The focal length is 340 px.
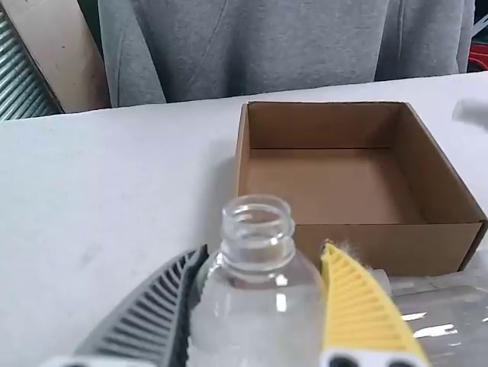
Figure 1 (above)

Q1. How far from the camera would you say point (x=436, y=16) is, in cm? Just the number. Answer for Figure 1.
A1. 52.6

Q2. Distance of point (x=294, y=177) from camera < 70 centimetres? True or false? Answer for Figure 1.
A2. True.

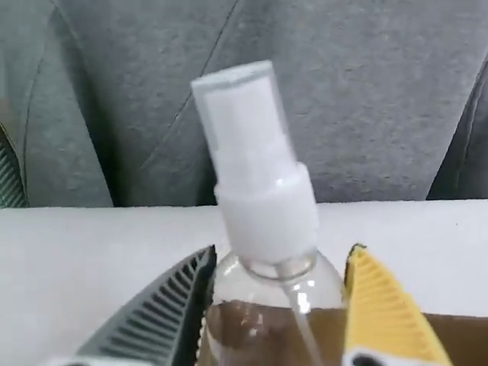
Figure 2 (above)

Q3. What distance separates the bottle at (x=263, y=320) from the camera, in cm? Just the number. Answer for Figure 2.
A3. 10.1

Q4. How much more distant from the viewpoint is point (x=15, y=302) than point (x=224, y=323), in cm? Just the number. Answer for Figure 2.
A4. 10.2

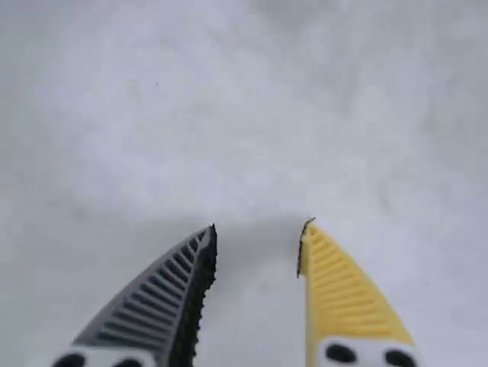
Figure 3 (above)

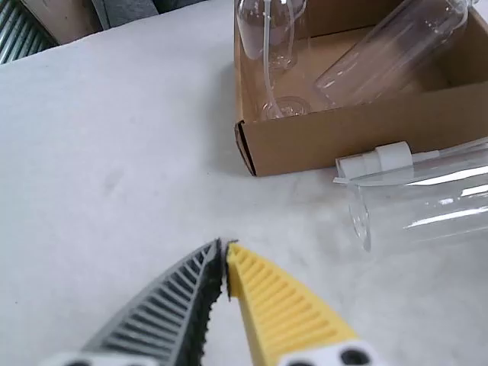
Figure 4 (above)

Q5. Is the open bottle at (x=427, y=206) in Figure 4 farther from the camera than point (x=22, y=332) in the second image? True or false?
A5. True.

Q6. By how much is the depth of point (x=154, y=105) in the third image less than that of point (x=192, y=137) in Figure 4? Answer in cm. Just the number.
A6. 19.4

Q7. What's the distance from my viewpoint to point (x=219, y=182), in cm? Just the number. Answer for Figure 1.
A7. 35.3

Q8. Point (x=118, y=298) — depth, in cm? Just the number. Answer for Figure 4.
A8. 24.5

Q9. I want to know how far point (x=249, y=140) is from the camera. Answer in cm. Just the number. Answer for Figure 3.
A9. 12.8

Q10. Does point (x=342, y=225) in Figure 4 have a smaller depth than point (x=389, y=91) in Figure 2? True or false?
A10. True.

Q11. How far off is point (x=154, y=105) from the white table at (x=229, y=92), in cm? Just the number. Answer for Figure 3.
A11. 2.9

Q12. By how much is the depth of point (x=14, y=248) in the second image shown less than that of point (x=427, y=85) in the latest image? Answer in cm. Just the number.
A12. 8.0

